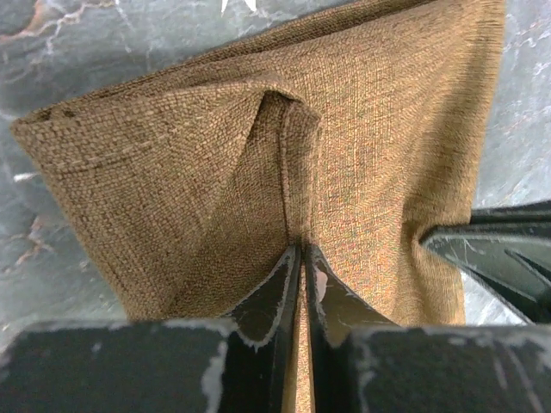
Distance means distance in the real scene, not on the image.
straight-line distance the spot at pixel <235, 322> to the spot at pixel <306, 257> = 0.055 m
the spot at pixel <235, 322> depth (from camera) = 0.078 m
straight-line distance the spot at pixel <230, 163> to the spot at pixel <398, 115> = 0.071 m
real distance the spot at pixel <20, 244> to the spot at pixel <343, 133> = 0.102 m
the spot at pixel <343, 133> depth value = 0.134 m
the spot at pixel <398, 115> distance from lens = 0.142 m
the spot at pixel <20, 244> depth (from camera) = 0.099 m
